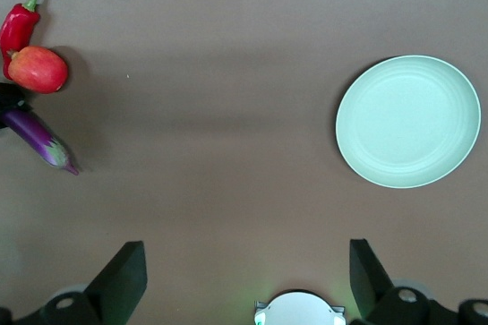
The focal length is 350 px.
The round red apple @ (37, 68) or the pale green plate @ (408, 118): which is wider in real life? Answer: pale green plate
Where is the pale green plate @ (408, 118) relative to the round red apple @ (37, 68) in the image, left or right? Answer: right
From the camera's view, does the red chili pepper @ (14, 35) sit to the right or to the left of the pale green plate @ (408, 118)? Answer: left
Does the pale green plate @ (408, 118) need to move down or up in the image so that it reaches the round red apple @ (37, 68)? Answer: up
which way does the pale green plate @ (408, 118) move in the image to get to the red chili pepper @ (14, 35), up or down? Answer: up
